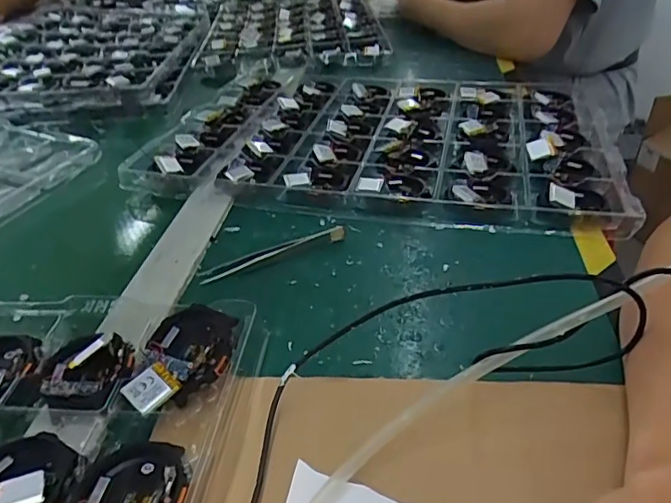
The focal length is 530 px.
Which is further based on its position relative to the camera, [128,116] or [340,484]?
[128,116]

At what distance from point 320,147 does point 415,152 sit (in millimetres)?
92

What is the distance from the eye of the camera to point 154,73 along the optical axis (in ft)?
2.322

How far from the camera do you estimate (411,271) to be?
15.05 inches

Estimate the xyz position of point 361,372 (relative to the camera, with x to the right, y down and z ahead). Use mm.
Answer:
(15, 69, 304)

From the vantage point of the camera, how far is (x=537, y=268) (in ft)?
1.248

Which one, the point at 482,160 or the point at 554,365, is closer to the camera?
the point at 554,365

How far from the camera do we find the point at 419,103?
24.30 inches

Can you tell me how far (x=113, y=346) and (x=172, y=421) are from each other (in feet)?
0.217

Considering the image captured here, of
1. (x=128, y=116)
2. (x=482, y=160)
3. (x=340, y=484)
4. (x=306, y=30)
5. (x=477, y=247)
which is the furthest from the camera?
(x=306, y=30)

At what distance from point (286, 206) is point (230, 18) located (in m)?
0.706

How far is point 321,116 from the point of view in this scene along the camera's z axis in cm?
60.0

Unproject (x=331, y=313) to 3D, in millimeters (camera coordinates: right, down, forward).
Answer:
(-2, 40, 346)

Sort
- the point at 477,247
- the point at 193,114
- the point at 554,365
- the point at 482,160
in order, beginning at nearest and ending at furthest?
the point at 554,365, the point at 477,247, the point at 482,160, the point at 193,114

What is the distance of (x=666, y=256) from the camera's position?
34.4 cm

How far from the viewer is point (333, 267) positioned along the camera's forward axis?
387mm

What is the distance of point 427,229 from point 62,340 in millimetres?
270

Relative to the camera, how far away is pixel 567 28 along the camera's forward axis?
0.823 m

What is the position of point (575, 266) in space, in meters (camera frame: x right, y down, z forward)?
(0.172, 0.011, 0.382)

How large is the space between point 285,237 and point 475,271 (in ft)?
0.491

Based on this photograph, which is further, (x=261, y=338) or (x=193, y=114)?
(x=193, y=114)

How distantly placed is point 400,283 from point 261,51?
1.972 ft

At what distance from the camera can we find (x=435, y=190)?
465 millimetres
